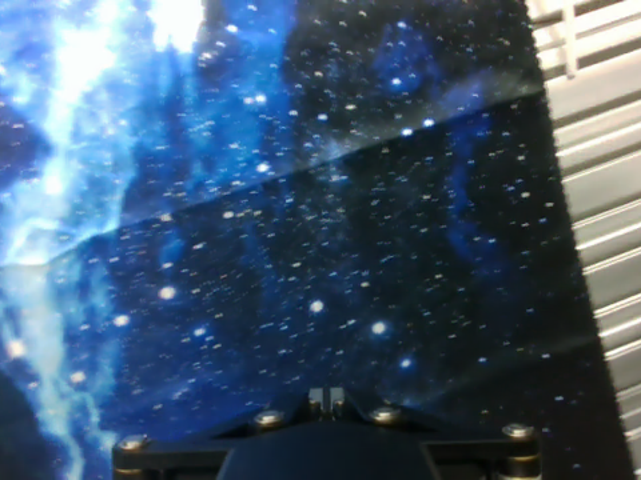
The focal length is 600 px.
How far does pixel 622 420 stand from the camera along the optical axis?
0.558 meters

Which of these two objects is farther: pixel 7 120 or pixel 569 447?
pixel 569 447

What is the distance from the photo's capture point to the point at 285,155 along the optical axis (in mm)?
482

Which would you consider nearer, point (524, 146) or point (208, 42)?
point (208, 42)

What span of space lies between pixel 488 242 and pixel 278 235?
180 millimetres

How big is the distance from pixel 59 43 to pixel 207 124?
12.1 cm

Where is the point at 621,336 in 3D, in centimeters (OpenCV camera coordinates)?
(27.3, 8.8, 54.3)

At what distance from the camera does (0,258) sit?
474mm

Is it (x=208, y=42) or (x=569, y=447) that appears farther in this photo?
(x=569, y=447)

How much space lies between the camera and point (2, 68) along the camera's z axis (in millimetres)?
453

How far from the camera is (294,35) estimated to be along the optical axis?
1.545 feet

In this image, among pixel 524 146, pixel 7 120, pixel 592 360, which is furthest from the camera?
pixel 592 360

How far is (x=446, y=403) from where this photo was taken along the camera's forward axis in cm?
53.3

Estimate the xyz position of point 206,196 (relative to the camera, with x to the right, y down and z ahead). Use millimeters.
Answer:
(-90, -34, 480)

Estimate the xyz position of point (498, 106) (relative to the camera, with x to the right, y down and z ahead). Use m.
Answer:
(0.148, -0.111, 0.496)

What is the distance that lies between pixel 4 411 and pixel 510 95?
484 mm

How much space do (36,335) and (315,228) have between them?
236 mm

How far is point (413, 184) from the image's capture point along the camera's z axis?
498 millimetres

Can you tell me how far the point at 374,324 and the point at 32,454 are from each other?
0.298m

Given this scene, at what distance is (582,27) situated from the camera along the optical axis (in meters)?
0.493

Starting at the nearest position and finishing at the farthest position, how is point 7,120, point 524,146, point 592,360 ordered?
point 7,120
point 524,146
point 592,360

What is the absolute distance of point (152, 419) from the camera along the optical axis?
0.508 m

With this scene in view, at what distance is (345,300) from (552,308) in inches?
7.34
